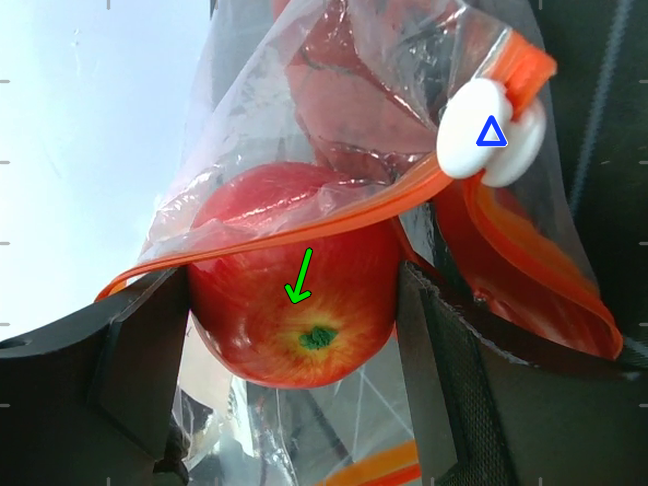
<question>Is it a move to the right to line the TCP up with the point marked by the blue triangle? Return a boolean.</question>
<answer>True</answer>
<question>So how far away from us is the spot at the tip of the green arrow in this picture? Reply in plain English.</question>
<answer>From the viewpoint of this photo, the spot at the tip of the green arrow is 12.3 cm away.</answer>
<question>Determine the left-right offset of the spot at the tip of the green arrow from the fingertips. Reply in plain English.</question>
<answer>Seen from the wrist camera, the spot at the tip of the green arrow is offset from the fingertips by 0.1 cm right.</answer>
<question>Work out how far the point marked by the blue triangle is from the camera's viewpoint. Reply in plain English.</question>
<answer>The point marked by the blue triangle lies at roughly 8.7 cm from the camera.</answer>
